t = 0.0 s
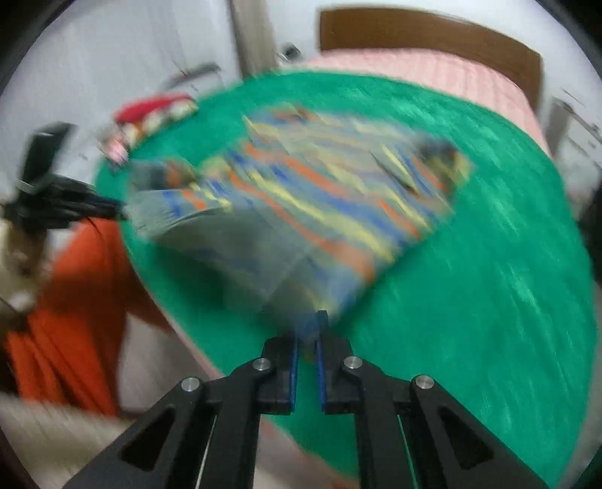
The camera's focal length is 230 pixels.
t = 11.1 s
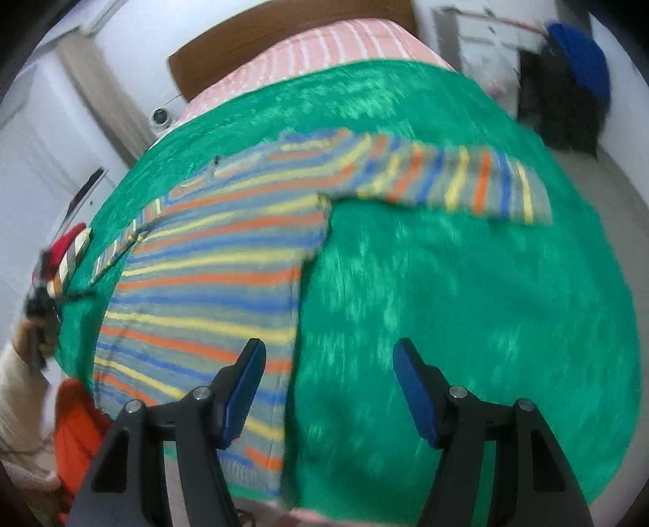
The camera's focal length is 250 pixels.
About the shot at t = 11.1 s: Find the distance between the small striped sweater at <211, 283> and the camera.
Approximately 25.6cm
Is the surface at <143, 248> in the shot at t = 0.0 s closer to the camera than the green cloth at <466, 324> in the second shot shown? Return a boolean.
False
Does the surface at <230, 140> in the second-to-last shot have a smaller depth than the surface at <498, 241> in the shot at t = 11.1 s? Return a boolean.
False
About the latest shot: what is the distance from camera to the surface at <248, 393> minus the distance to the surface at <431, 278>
Approximately -10.9cm
